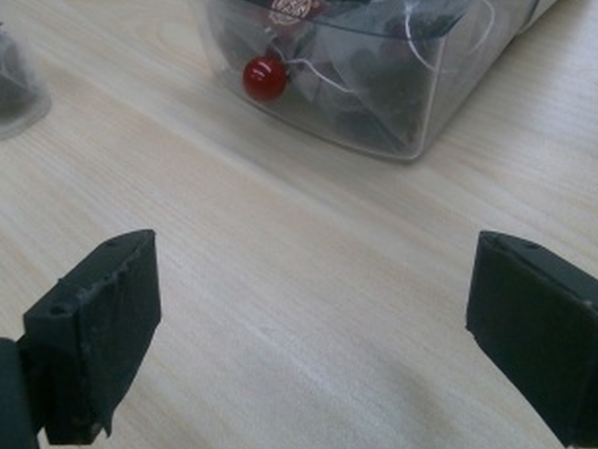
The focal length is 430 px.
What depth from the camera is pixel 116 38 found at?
0.247 meters

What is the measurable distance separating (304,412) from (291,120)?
12.1 cm

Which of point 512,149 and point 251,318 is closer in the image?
point 251,318

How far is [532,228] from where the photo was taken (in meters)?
0.161

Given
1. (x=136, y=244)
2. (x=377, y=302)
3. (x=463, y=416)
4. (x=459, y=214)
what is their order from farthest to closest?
1. (x=459, y=214)
2. (x=377, y=302)
3. (x=463, y=416)
4. (x=136, y=244)

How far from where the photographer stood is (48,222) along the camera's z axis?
15.9 cm

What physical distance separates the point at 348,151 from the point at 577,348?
130 millimetres

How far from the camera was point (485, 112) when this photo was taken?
20.4 cm

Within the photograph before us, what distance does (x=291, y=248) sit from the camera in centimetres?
15.4

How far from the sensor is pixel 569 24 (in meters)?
0.258

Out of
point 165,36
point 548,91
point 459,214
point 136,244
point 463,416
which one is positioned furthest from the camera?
point 165,36

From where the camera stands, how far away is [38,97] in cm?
19.9

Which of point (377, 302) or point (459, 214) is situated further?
point (459, 214)

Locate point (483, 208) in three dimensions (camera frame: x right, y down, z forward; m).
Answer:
(0.070, -0.006, 0.167)

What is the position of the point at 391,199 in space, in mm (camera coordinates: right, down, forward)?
(36, -10, 170)

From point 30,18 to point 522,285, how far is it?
31.8 cm

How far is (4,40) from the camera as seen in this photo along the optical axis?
17.7 cm

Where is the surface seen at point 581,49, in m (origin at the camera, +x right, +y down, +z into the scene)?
(0.154, -0.095, 0.240)

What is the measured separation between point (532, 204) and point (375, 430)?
107mm

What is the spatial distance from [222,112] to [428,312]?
0.425 ft

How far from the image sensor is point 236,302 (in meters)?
0.140

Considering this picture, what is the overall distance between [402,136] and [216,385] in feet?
0.363

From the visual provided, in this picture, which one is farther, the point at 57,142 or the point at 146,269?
the point at 57,142
